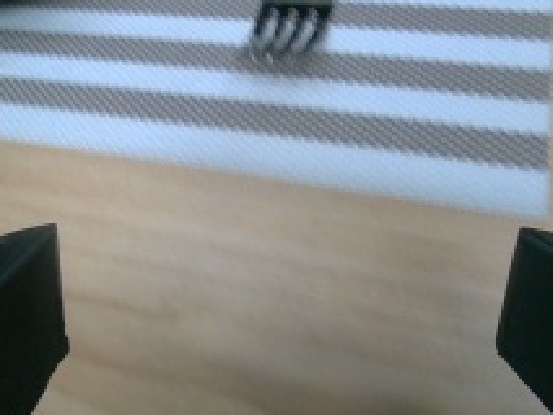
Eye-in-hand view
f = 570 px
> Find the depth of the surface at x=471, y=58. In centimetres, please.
17 cm
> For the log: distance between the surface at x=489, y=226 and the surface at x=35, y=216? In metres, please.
0.13 m
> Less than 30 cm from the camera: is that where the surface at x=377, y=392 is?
yes
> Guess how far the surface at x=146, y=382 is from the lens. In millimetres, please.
137 mm
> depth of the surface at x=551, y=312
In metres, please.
0.09 m
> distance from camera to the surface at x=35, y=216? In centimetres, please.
16 cm
